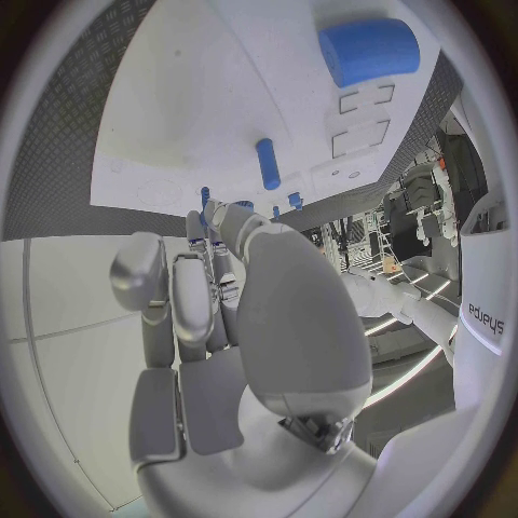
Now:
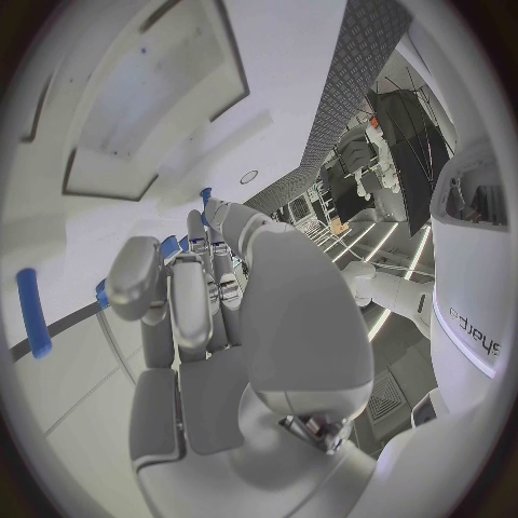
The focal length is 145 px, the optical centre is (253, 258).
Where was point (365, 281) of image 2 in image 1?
[410, 300]
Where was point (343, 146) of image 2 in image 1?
[409, 180]
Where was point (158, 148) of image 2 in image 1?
[353, 146]
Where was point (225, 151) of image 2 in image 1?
[355, 157]
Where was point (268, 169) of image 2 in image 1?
[362, 176]
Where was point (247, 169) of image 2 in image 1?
[355, 171]
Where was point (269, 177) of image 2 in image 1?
[359, 182]
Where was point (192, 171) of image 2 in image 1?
[341, 159]
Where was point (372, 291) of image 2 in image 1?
[415, 313]
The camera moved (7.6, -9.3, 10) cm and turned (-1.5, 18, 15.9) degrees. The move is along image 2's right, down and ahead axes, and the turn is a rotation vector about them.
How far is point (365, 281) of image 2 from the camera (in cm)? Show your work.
Same point in image 1: (410, 300)
Lens distortion: too large to triangulate
Estimated depth ≈ 38.7 cm
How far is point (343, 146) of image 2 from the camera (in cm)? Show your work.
Same point in image 1: (409, 180)
Lens distortion: too large to triangulate
Estimated depth ≈ 128.1 cm
